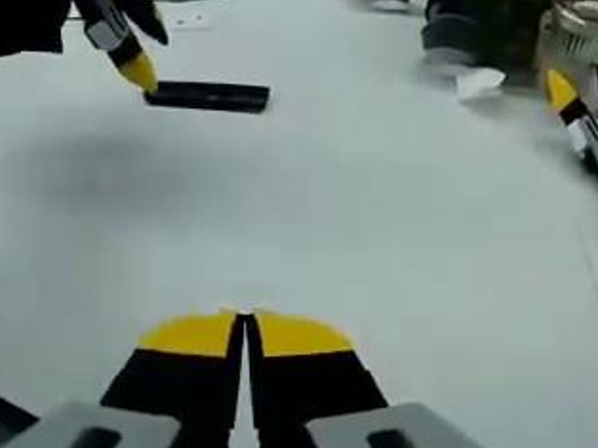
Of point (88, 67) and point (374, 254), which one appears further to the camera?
point (88, 67)

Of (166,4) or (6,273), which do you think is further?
(166,4)

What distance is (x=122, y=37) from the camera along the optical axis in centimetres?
30.6

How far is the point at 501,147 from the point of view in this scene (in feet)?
1.283

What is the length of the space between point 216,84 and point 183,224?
0.652 ft

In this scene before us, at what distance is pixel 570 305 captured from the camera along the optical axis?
27.5 centimetres

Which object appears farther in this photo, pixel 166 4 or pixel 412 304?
pixel 166 4

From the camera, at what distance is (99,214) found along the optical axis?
330 mm

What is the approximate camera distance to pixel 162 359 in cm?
8.7

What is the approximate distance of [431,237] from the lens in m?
0.324

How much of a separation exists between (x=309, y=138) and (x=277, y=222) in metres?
0.111

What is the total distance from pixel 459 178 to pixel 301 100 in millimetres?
197

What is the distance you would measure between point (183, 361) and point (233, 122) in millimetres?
356

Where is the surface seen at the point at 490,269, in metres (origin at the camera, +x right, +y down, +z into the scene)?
(0.155, 0.044, 0.302)

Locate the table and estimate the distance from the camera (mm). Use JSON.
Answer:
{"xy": [364, 227], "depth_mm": 330}

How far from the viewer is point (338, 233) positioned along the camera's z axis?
326 millimetres

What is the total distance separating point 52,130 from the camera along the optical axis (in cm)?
40.2

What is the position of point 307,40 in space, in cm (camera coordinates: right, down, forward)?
(1.6, -26.0, 53.4)
